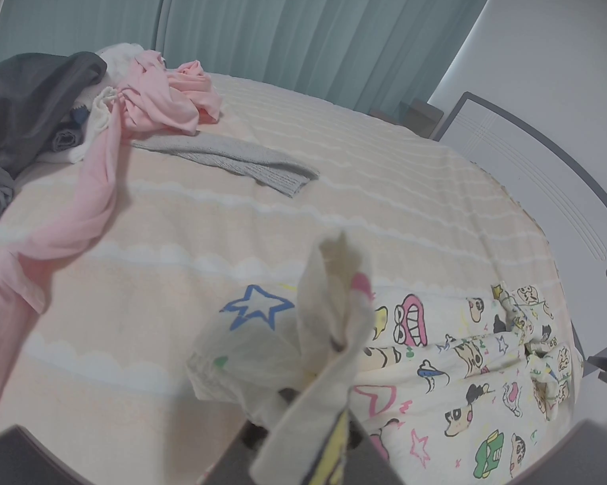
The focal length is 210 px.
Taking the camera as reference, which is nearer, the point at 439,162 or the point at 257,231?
the point at 257,231

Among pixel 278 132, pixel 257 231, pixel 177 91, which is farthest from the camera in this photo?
pixel 278 132

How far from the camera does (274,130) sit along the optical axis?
0.357 meters

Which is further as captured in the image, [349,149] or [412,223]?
[349,149]

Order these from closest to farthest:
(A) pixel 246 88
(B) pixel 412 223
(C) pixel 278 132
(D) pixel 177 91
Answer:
(D) pixel 177 91 < (B) pixel 412 223 < (C) pixel 278 132 < (A) pixel 246 88

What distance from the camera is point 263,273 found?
0.141 m

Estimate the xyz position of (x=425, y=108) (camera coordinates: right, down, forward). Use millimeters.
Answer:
(840, -945, 1173)

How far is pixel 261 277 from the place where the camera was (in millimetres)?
138

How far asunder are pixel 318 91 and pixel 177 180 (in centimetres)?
130.7

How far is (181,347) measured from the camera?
0.301ft

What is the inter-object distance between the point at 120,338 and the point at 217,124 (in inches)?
13.29

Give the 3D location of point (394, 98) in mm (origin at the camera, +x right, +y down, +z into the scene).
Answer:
(649, -1052, 1263)

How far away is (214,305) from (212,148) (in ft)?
0.619

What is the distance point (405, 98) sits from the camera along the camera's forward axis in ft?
4.121

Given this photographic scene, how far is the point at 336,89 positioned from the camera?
1133 mm

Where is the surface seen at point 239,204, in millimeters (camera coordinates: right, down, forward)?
(-58, -36, 184)

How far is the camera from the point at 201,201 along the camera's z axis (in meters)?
0.171

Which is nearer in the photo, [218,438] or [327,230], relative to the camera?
[218,438]

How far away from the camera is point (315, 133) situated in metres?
0.418

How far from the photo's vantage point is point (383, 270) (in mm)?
187

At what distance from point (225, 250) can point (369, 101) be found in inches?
62.47

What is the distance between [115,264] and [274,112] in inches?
18.90

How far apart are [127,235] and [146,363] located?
0.096 metres
